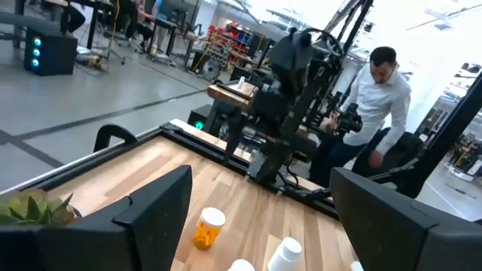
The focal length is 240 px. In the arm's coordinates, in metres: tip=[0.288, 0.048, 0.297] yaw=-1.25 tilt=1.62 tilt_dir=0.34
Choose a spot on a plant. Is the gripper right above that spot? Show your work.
Plant: pixel (27, 207)
Where the gripper would land: below the image
Gap right in the image ~ -0.194 m
Gap up in the image ~ 0.134 m
Image right, in the arm's axes = (cos(yaw), sin(yaw)) = (cos(-1.25), sin(-1.25)) = (0.315, -0.949)
Image up, in the arm's axes = (-sin(yaw), cos(yaw)) = (0.949, 0.315)
Move = gap right * image right + gap up * image up = -0.194 * (0.315, -0.949) + 0.134 * (0.949, 0.315) = (0.066, 0.226) m
New position = tip + move = (0.288, 0.048) + (0.066, 0.226) = (0.354, 0.274) m
Length of the move = sqrt(0.066**2 + 0.226**2) = 0.235 m
Lined up (within 0.02 m)? 0.235 >= 0.02, so no
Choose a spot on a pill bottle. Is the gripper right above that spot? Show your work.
Pill bottle: pixel (212, 221)
Where the gripper would land: below the image
Gap right in the image ~ 0.021 m
Gap up in the image ~ 0.269 m
Image right, in the arm's axes = (cos(yaw), sin(yaw)) = (cos(-1.25), sin(-1.25)) = (0.315, -0.949)
Image up, in the arm's axes = (-sin(yaw), cos(yaw)) = (0.949, 0.315)
Move = gap right * image right + gap up * image up = 0.021 * (0.315, -0.949) + 0.269 * (0.949, 0.315) = (0.262, 0.065) m
New position = tip + move = (0.288, 0.048) + (0.262, 0.065) = (0.550, 0.113) m
Length of the move = sqrt(0.262**2 + 0.065**2) = 0.270 m
Lined up (within 0.02 m)? 0.270 >= 0.02, so no
